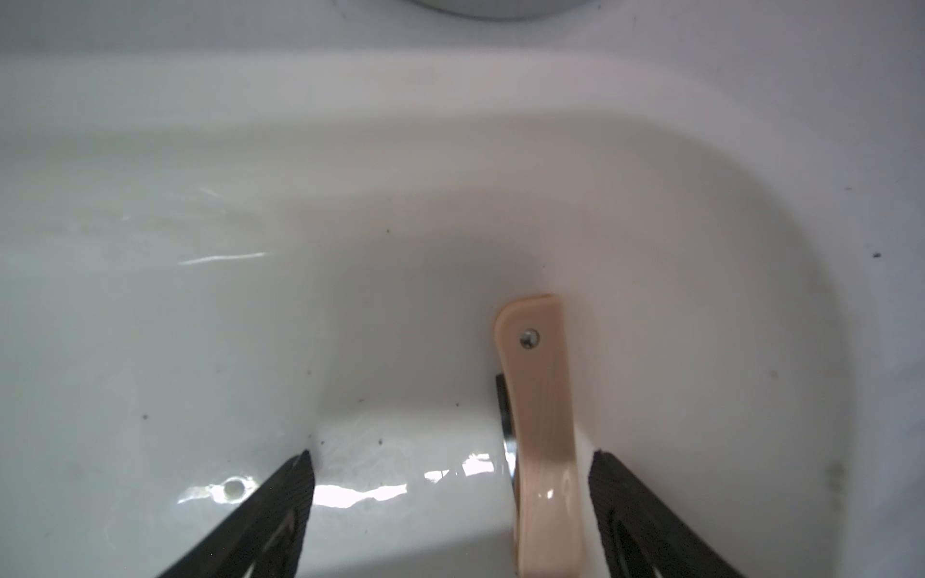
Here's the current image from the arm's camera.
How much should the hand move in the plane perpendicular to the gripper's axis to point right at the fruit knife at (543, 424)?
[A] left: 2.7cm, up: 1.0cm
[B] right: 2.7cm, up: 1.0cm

B

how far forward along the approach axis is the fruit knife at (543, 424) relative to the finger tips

0.8cm.

